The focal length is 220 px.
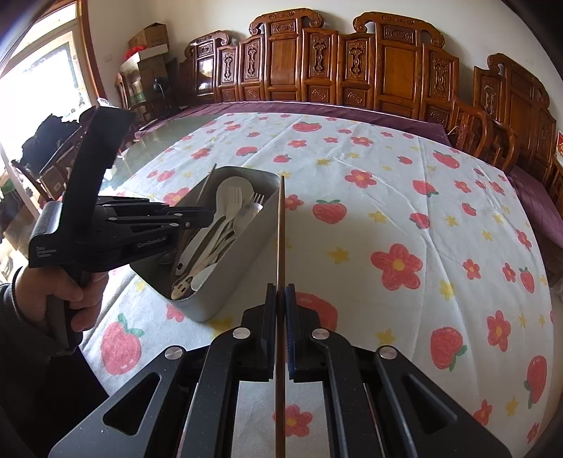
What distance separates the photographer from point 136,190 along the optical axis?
428 mm

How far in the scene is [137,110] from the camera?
1.240 meters

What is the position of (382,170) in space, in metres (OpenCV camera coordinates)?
(0.194, -0.127, 0.366)

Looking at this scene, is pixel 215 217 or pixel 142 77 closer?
pixel 215 217

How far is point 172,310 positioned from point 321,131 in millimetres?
509

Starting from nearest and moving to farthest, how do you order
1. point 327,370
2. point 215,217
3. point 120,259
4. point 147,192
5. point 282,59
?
point 327,370 → point 120,259 → point 215,217 → point 147,192 → point 282,59

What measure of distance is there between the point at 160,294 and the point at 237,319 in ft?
0.274

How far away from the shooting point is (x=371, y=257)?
0.810ft

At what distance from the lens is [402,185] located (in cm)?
33.2

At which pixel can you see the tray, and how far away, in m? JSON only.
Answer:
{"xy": [246, 242], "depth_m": 0.232}

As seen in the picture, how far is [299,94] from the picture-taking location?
3.682 ft

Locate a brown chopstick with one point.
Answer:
(280, 226)

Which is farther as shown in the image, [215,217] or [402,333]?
[215,217]

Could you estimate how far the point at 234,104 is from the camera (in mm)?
1247

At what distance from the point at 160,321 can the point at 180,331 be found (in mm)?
32

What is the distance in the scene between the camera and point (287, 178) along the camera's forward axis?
1.217 ft

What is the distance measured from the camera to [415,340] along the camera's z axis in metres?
0.172

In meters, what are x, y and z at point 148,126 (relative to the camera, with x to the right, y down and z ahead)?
(-0.994, -0.840, 1.259)

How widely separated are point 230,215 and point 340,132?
0.377 meters
